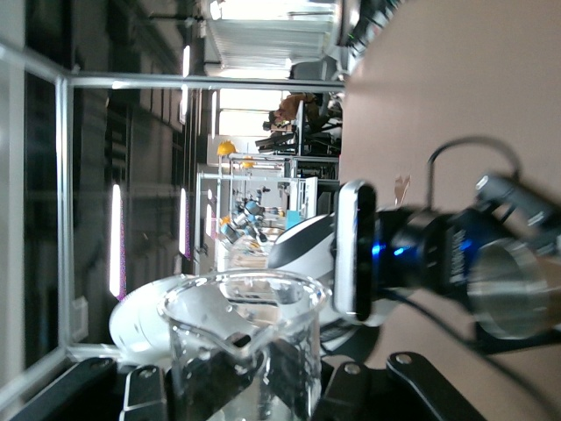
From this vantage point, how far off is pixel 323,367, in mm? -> I'd say 120 mm.
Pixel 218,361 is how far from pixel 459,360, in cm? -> It comes to 52.9 cm.
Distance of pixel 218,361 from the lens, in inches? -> It's about 4.1 in away.
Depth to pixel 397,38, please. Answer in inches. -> I'd say 32.7 in.
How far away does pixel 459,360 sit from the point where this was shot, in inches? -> 20.0 in from the camera.
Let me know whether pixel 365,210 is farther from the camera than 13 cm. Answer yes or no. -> Yes.
